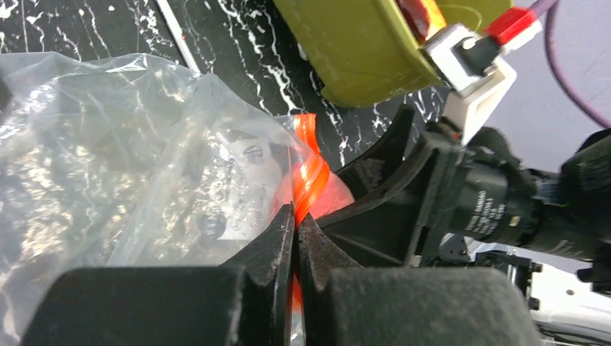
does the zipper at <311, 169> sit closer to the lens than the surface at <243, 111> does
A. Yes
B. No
A

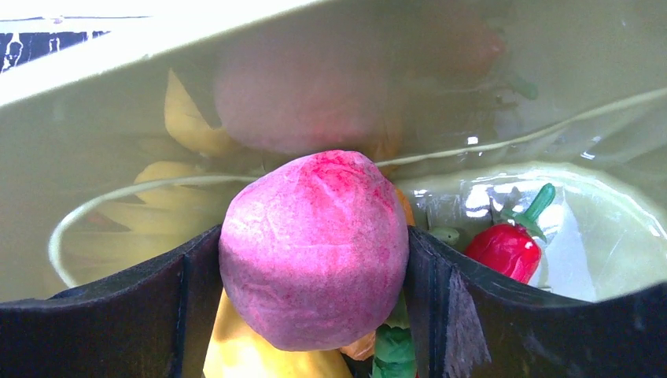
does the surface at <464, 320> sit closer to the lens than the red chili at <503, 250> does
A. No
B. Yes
B

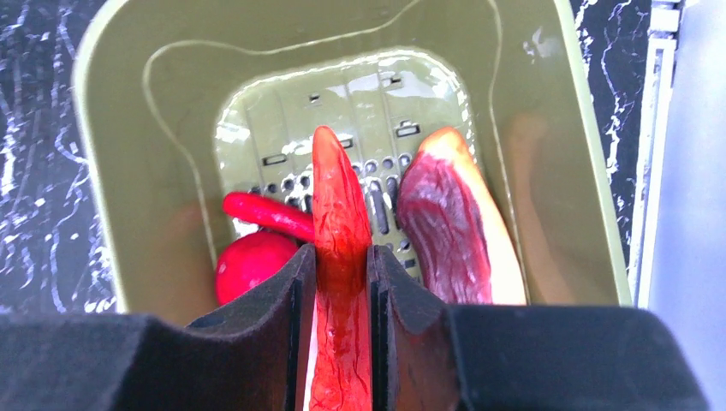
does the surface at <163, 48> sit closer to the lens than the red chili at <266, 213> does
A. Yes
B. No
A

